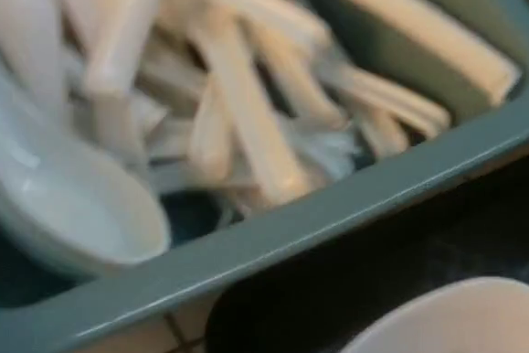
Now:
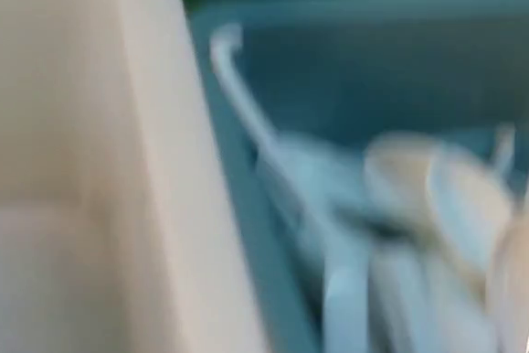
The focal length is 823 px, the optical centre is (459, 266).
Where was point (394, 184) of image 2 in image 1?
out of view
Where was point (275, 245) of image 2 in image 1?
out of view
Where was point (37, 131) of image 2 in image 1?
out of view
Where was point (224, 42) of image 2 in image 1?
out of view
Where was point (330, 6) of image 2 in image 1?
out of view
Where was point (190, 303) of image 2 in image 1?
out of view
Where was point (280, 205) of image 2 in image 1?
out of view
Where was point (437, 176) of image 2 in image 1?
out of view
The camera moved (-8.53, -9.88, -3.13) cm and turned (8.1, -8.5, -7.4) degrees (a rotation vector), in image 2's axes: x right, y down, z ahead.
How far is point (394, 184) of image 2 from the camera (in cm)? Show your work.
In image 1: out of view, so can't triangulate
Estimated depth ~ 34.0 cm
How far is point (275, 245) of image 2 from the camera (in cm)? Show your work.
In image 1: out of view, so can't triangulate
Estimated depth ~ 29.6 cm
